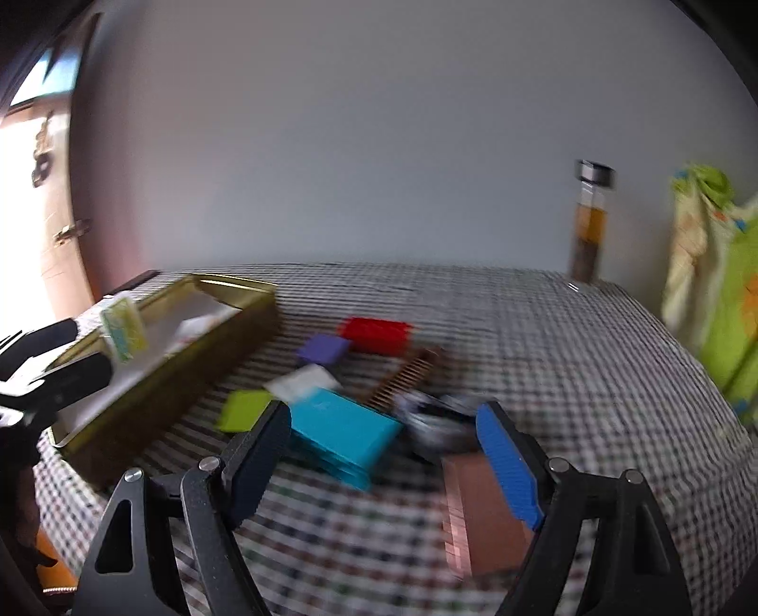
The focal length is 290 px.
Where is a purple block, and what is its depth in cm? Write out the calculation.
Location: (325, 348)
Opposite edges: (299, 348), (346, 352)
Size in the image = √((346 - 299)² + (352 - 348)²) = 47 px
Actual size ≈ 4.3 cm
Depth = focal length × actual size / size in the image = 290 × 4.3 / 47 = 26.5 cm
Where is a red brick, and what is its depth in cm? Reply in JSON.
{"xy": [377, 334], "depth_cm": 26.9}
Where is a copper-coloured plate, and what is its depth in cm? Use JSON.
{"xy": [488, 512], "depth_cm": 12.1}
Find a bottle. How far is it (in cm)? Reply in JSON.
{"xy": [590, 223], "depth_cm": 34.9}
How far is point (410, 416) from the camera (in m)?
0.172
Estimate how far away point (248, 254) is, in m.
0.565
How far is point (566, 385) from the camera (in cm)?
22.1
